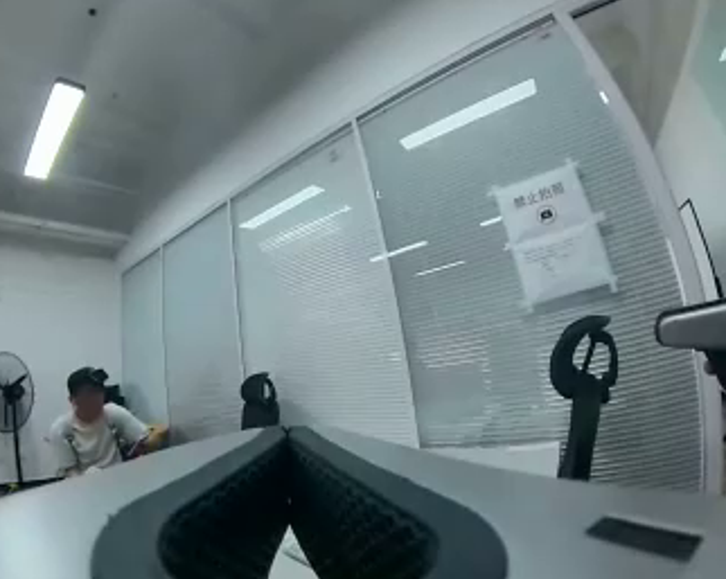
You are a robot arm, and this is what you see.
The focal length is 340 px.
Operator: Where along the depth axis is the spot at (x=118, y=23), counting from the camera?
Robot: The camera is 1.60 m from the spot at (x=118, y=23).
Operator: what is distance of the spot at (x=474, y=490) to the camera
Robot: I'd estimate 0.08 m.
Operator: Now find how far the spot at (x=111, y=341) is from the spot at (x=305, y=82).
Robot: Looks like 3.26 m.
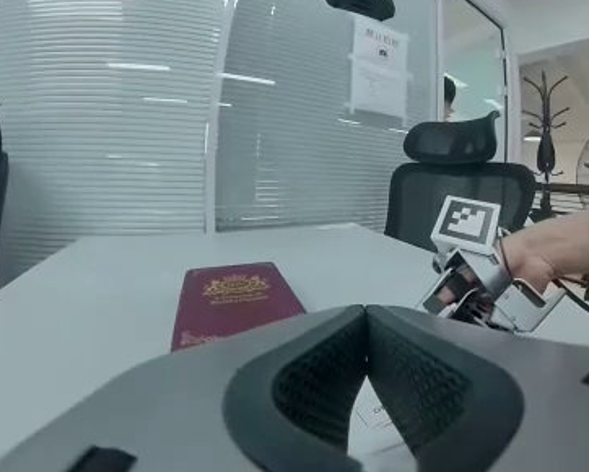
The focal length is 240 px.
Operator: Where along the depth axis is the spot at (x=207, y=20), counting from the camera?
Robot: The camera is 0.67 m from the spot at (x=207, y=20).
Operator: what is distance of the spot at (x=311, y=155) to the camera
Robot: I'd estimate 0.92 m.
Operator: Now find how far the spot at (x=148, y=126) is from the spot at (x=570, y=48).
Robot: Looks like 2.79 m.
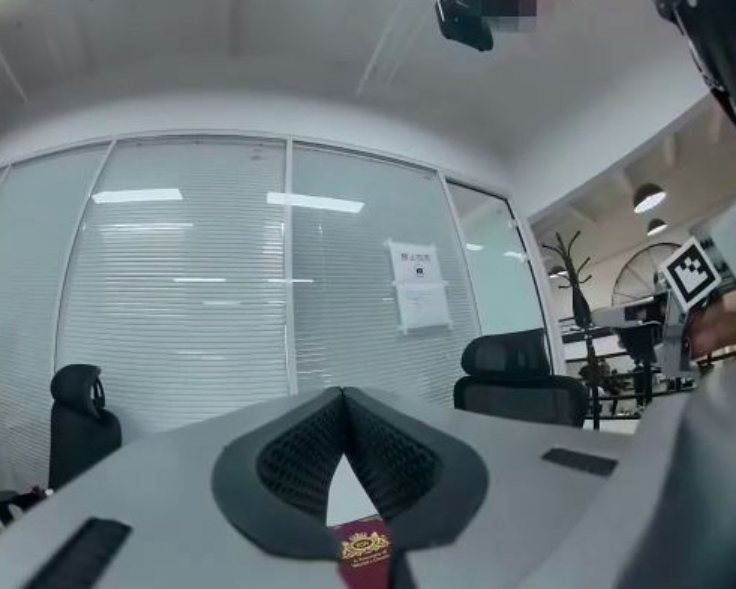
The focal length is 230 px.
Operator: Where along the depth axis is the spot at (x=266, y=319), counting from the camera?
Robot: The camera is 0.84 m from the spot at (x=266, y=319).
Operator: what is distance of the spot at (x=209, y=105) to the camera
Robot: I'd estimate 0.92 m.
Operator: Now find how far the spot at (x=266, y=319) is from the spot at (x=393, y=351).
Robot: Looks like 0.58 m.
